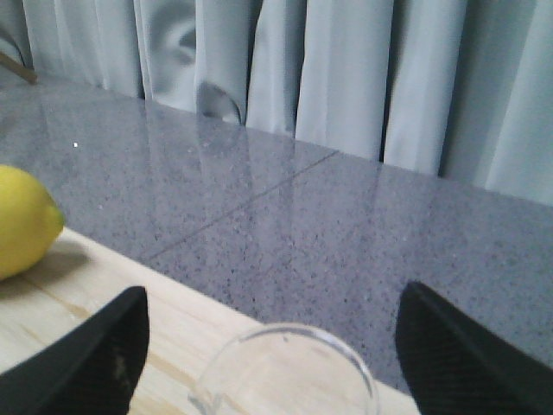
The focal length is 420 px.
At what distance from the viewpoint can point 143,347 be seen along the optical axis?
4.13 inches

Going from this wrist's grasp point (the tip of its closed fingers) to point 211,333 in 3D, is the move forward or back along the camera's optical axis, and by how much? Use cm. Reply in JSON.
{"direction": "forward", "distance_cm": 9.7}

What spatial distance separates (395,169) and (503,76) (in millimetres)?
137

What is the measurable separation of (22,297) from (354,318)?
0.615ft

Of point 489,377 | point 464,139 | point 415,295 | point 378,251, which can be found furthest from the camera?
point 464,139

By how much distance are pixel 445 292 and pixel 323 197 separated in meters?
0.153

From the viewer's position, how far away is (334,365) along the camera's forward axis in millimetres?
200

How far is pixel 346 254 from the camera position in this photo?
0.318 metres

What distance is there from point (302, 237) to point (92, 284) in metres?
0.157

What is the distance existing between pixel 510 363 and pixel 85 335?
8.1cm

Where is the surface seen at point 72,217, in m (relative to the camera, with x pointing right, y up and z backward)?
(-0.168, -0.015, -0.344)

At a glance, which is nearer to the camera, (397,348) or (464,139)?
(397,348)

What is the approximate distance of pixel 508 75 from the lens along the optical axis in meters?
0.404

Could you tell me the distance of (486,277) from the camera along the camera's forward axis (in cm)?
29.9

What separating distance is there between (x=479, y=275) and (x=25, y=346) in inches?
11.01

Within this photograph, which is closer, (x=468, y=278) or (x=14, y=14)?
(x=468, y=278)

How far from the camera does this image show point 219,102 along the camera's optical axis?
24.01 inches

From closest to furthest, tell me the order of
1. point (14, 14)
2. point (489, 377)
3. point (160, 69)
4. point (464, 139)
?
1. point (489, 377)
2. point (464, 139)
3. point (160, 69)
4. point (14, 14)

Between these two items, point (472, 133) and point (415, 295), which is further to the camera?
point (472, 133)

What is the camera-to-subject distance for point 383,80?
1.543 ft

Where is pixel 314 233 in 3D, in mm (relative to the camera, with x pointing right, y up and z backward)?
(28, -28, -345)

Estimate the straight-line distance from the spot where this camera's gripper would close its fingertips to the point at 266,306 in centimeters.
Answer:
14.8

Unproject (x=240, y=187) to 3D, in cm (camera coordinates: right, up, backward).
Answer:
(-3.9, 1.1, -41.7)

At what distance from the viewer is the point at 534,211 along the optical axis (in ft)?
1.305

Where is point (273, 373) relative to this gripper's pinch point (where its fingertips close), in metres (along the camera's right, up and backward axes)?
(-0.004, -0.048, -0.077)

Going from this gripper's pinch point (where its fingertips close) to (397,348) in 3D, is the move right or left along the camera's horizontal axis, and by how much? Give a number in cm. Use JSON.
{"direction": "right", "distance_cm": 3.2}

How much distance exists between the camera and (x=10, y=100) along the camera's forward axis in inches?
25.65
